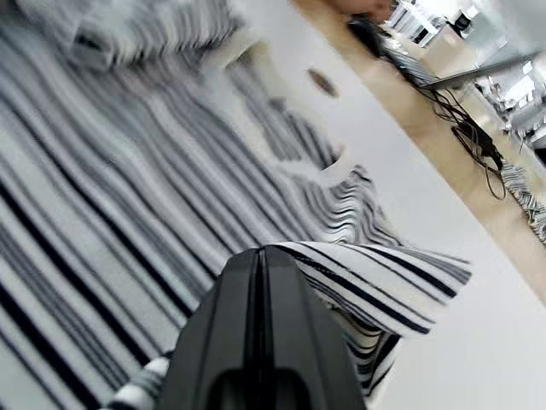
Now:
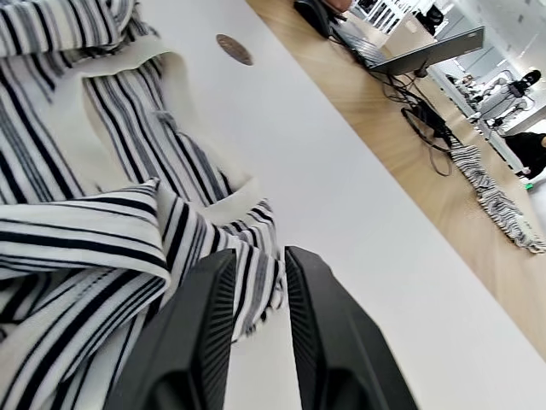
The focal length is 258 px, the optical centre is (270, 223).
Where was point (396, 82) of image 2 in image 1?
[440, 98]
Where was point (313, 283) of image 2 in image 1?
on the gripper
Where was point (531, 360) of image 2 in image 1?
out of view
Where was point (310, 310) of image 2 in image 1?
on the gripper
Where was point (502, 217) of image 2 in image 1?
out of view
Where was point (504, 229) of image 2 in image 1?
out of view
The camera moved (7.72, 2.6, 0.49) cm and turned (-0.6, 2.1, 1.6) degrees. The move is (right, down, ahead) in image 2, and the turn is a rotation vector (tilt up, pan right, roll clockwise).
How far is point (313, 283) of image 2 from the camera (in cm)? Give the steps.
Match in image 1: it moves with the camera, so can't triangulate
Estimated depth ~ 7.2 cm
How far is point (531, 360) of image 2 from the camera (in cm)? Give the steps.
Match in image 1: out of view, so can't triangulate
Estimated depth ~ 29.3 cm
